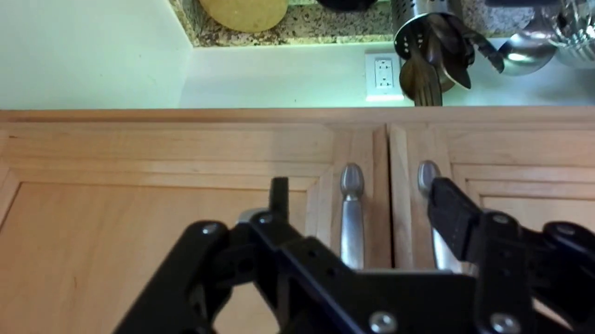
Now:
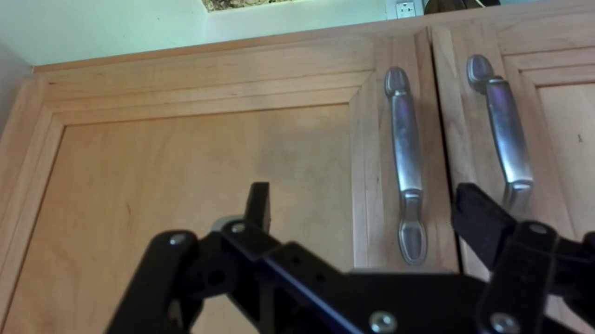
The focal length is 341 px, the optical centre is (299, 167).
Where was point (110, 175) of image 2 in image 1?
[61, 241]
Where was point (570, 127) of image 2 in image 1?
hidden
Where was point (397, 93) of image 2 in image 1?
[348, 197]
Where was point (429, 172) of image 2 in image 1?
hidden
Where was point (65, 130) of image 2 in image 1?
[20, 186]
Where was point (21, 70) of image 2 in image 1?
out of view
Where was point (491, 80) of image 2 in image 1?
hidden
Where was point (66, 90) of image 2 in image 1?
[27, 146]
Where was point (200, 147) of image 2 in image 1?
[156, 221]
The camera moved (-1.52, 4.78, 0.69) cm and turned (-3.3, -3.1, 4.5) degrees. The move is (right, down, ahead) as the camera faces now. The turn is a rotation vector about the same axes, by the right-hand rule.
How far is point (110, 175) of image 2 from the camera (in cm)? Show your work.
Same point in image 1: (61, 241)
Lens distortion: small
With the camera's turn undone = (61, 241) rotated by (3.3, 3.1, -4.5) degrees = (95, 235)
Parallax in y = 235 - 175 = 60 px
Pixels from centre = 235 - 167 = 68 px
Depth = (focal length * move down - pixels from centre * move ahead) / parallax = (341 * 4.78 - 68 * 0.69) / 60 = (1629.98 - 46.92) / 60 = 1583.06 / 60 = 26.4 cm
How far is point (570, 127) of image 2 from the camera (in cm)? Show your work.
Same point in image 1: hidden, so can't triangulate
Depth by eye: about 20.6 cm
